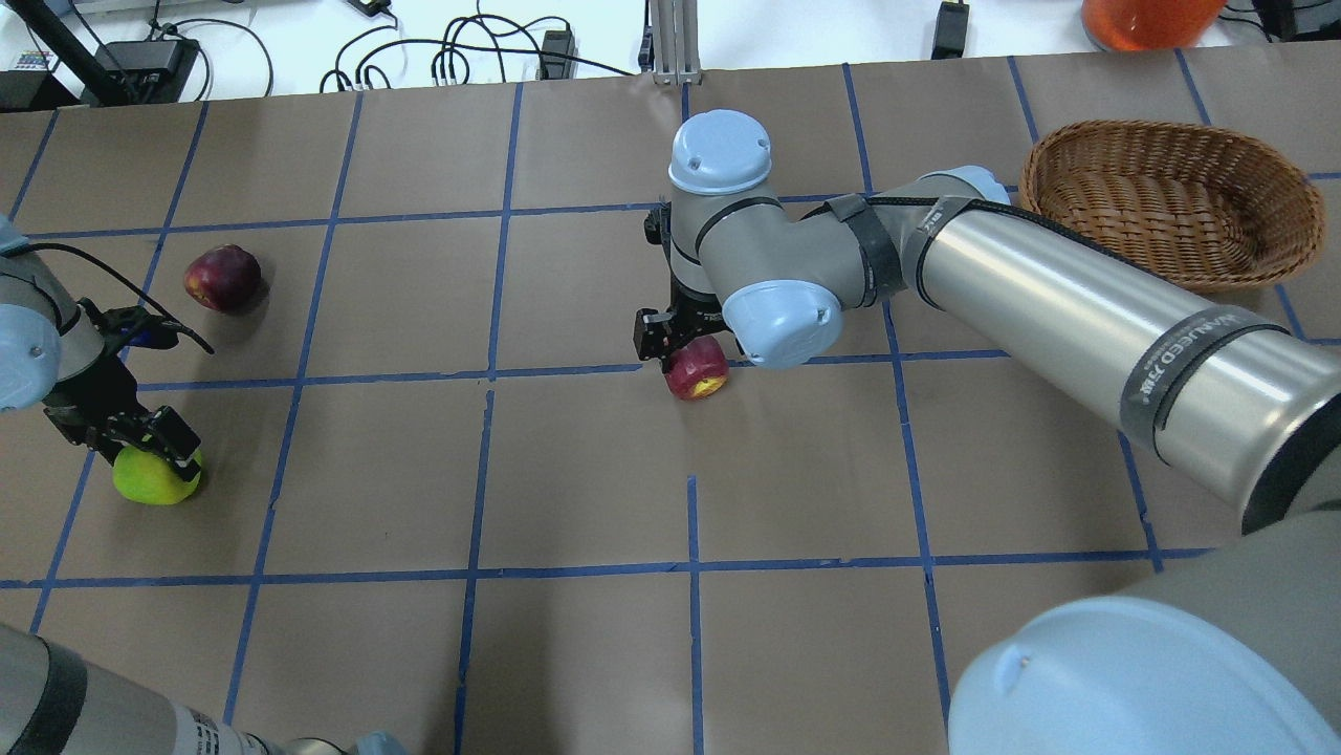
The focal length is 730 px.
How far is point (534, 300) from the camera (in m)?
0.939
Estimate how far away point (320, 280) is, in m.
0.962
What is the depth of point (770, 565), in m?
0.779
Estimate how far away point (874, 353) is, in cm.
87.5
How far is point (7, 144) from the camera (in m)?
1.096
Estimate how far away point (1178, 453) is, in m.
0.333
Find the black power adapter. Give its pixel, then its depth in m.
(950, 33), 1.156 m
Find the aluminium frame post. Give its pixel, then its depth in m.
(674, 23), 0.974 m
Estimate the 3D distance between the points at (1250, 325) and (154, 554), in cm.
100.7
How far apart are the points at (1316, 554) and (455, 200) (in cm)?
97.4
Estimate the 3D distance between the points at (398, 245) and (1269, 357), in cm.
93.4
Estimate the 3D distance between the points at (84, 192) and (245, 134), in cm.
23.3
